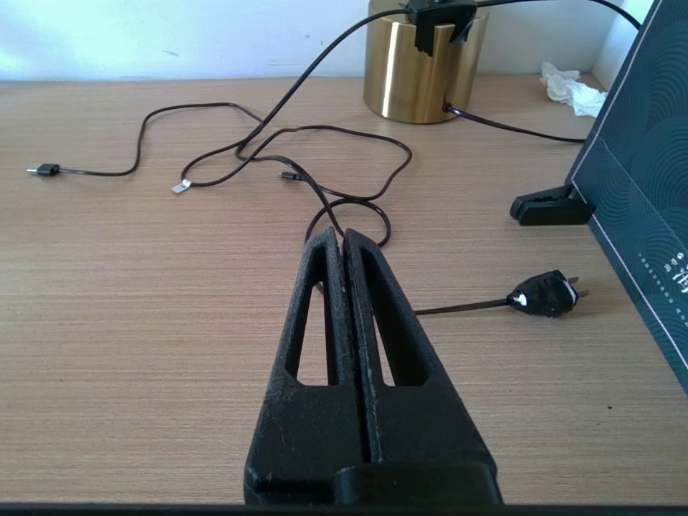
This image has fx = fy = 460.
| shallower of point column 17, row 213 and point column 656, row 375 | point column 656, row 375 |
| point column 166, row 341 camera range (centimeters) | 30.7 |
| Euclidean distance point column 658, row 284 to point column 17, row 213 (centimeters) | 51.3 |
